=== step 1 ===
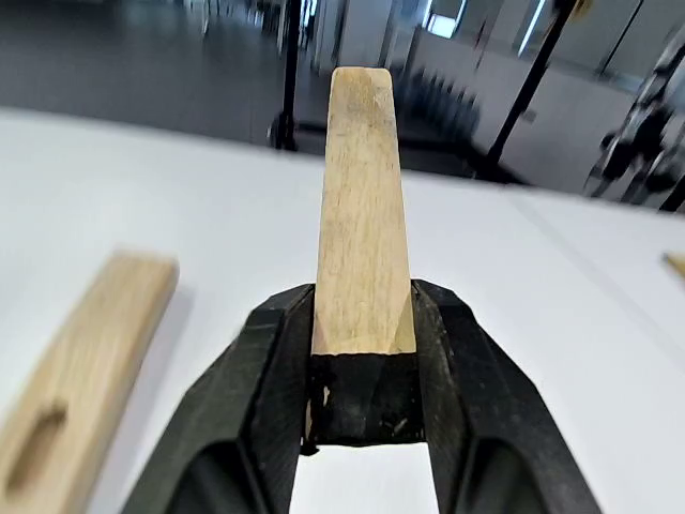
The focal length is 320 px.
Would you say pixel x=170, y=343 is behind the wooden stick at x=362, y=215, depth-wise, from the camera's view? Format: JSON {"answer": true}
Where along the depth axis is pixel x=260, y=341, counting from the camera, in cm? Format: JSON {"answer_cm": 6.7}
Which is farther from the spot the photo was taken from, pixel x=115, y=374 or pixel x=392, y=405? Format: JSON {"answer": "pixel x=115, y=374"}
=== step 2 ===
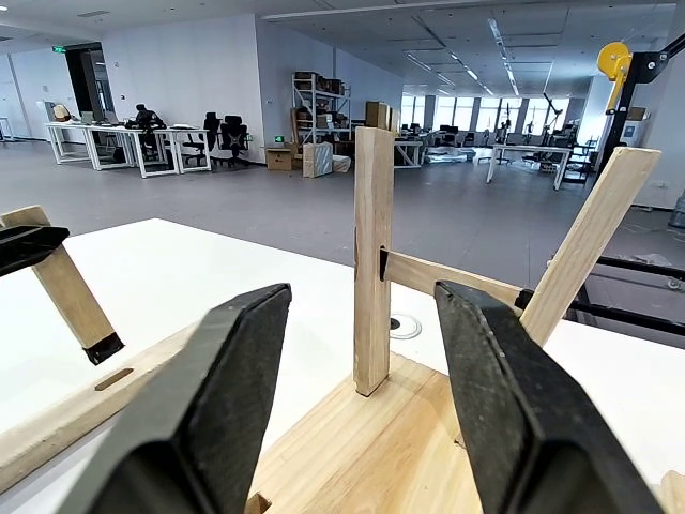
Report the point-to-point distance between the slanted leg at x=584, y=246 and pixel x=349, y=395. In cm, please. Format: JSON {"answer_cm": 20.6}
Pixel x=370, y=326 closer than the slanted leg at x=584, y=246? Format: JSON {"answer": false}
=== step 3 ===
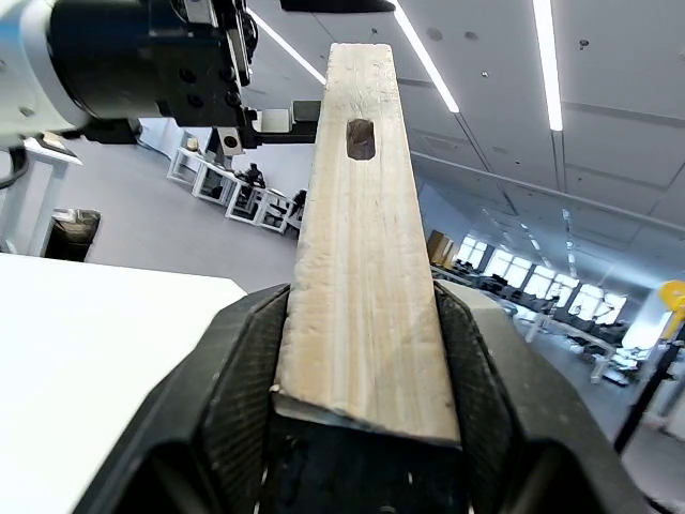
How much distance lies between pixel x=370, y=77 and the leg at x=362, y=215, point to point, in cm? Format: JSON {"answer_cm": 8.7}
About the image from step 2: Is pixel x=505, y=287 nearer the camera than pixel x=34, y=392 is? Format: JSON {"answer": true}
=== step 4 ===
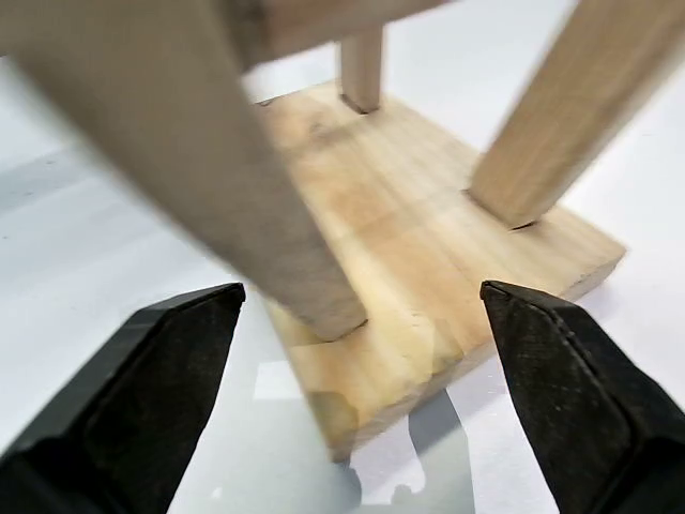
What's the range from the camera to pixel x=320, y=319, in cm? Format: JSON {"answer_cm": 10.9}
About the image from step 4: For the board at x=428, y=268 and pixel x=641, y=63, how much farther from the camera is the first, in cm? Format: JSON {"answer_cm": 5.1}
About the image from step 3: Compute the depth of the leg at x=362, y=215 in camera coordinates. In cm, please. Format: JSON {"answer_cm": 10.5}
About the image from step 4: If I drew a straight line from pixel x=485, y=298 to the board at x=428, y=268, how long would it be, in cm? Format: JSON {"answer_cm": 4.7}
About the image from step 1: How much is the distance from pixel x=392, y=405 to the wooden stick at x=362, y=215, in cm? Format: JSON {"answer_cm": 6.3}
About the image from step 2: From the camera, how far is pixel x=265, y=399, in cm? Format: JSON {"answer_cm": 8.2}
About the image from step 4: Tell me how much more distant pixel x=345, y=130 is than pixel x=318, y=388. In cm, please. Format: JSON {"answer_cm": 9.9}
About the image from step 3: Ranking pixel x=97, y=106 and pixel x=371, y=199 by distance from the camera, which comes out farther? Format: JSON {"answer": "pixel x=97, y=106"}
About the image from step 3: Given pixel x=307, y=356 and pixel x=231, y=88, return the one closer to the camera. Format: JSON {"answer": "pixel x=307, y=356"}
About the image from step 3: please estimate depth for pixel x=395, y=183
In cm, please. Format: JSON {"answer_cm": 11.3}
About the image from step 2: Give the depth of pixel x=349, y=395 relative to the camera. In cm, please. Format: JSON {"answer_cm": 28.3}
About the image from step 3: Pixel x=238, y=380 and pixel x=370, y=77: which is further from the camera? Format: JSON {"answer": "pixel x=370, y=77"}
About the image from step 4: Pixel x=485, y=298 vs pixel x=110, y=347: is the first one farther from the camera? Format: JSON {"answer": true}
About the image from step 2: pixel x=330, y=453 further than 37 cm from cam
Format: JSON {"answer": false}
